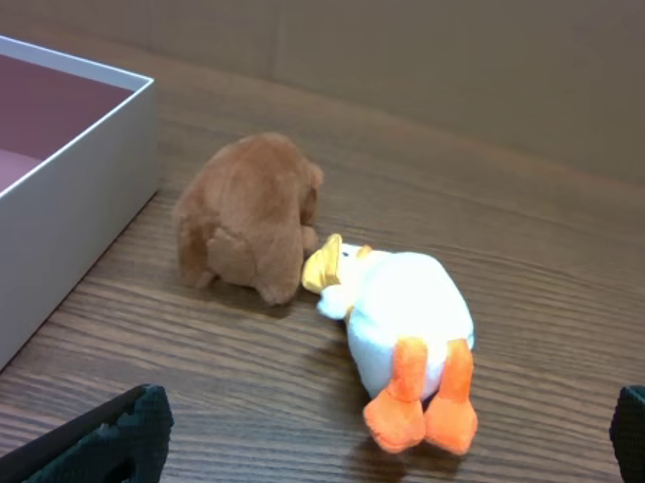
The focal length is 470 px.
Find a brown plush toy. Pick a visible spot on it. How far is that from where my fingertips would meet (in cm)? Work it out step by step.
Where the fingertips would meet: at (382, 414), depth ≈ 9.5 cm
Brown plush toy: at (246, 208), depth ≈ 27.9 cm
Forward = object depth - fingertip depth = 27.9 - 9.5 = 18.4 cm
Right of the fingertips ≈ -8.2 cm
Down from the fingertips ≈ -5.6 cm
Distance = √(forward² + right² + down²) = √(18.4² + (-8.2)² + (-5.6)²) = 20.9 cm
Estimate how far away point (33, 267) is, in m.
0.24
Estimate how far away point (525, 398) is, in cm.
31.5
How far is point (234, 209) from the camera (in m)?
0.28
